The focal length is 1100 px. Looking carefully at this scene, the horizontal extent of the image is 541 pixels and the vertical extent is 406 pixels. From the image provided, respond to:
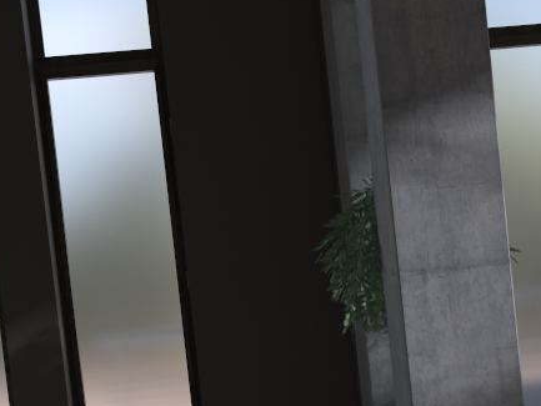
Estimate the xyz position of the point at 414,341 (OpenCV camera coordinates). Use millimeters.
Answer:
(620, 598, 4675)

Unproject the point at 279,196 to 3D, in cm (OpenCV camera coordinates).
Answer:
(5, -3, 637)

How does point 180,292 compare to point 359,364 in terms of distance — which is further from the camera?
point 180,292

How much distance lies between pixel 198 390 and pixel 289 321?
735 mm

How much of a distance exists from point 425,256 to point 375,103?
714 mm

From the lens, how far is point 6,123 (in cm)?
629

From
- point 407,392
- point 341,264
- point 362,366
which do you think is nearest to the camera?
point 407,392

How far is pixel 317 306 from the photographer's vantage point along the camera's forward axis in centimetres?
634

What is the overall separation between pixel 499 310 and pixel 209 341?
2.10 meters

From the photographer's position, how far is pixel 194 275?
20.7 ft

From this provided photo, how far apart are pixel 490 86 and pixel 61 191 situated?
2.88 metres

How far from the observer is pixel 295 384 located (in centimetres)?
631

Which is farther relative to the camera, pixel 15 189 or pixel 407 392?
pixel 15 189

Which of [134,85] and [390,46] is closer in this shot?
[390,46]

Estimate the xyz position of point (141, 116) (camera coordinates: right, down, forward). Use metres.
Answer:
(-0.76, -0.50, 6.67)

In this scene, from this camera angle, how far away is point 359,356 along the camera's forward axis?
6.12 m

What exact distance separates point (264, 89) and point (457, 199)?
198 centimetres

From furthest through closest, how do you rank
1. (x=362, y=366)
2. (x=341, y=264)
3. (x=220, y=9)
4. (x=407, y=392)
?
1. (x=220, y=9)
2. (x=362, y=366)
3. (x=341, y=264)
4. (x=407, y=392)

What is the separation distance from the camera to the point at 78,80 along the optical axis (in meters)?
6.65

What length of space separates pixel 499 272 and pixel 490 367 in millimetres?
416

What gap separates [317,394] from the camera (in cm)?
631

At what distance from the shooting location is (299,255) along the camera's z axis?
6353mm

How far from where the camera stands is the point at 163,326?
259 inches
